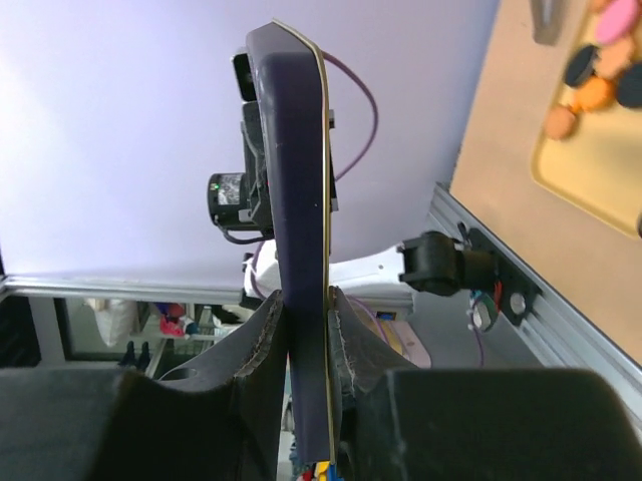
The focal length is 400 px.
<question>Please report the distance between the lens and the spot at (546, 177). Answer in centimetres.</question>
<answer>about 52.2 cm</answer>
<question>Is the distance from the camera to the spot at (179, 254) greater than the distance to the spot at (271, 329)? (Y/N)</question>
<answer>Y</answer>
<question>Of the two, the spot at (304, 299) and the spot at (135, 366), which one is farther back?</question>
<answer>the spot at (135, 366)</answer>
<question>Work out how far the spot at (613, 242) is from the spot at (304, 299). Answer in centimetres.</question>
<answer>about 42.8 cm</answer>
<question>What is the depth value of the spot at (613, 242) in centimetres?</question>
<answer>about 41.2 cm</answer>
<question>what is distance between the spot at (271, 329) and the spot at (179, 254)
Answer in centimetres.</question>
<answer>about 83.2 cm</answer>
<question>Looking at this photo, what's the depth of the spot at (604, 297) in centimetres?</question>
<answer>about 41.9 cm</answer>
